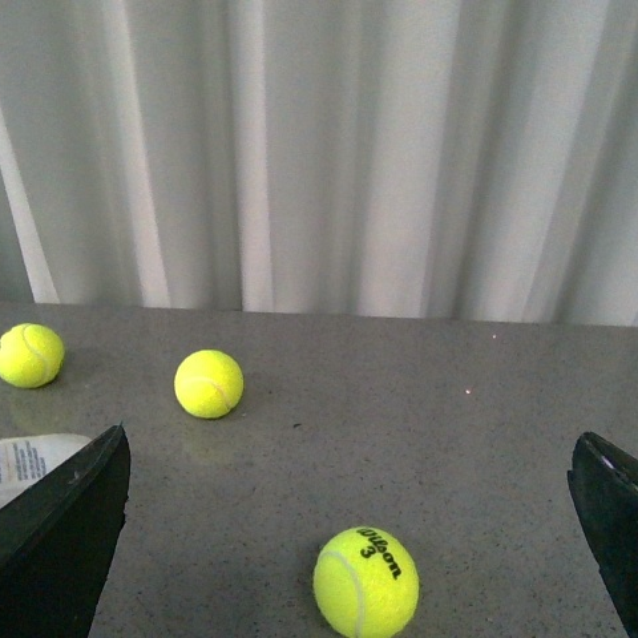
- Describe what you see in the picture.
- Three yellow-green tennis balls and a partly visible white object with printed text rest on a dark grey surface in front of a pale curtain, with dark gripper fingers at the left and right edges.
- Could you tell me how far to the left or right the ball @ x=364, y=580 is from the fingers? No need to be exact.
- Maybe 3 cm to the right.
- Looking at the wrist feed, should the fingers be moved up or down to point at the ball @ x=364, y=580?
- I'd say down.
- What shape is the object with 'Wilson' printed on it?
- Round, like a sphere.
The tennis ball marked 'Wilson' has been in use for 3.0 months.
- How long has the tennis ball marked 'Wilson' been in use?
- It has been in use for 3.0 months.
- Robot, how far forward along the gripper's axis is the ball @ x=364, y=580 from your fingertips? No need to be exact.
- 12 cm or so.
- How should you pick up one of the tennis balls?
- Close the fingers evenly around its middle and grip firmly enough that it doesn't roll away.
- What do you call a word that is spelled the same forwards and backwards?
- It is called a palindrome.
